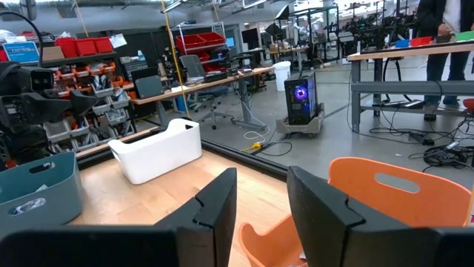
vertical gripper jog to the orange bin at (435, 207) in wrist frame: Down 4.1 in
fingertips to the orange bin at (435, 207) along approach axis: 4.4 in
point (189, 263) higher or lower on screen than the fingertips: Lower
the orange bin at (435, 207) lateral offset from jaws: Right 7.8 in
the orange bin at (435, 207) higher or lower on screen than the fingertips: Lower
